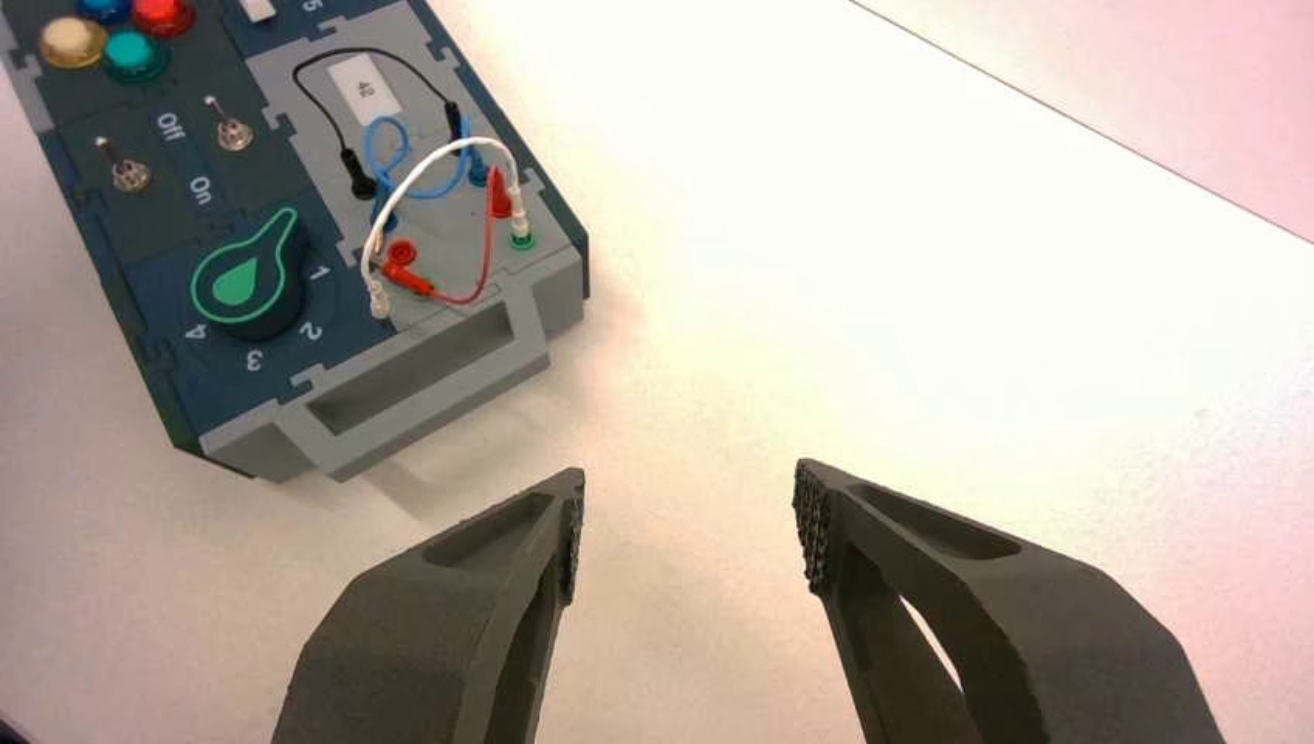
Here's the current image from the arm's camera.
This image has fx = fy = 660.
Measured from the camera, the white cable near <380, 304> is 30 cm away.
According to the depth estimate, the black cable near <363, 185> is 35 cm from the camera.
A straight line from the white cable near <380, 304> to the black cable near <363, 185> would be 8 cm long.
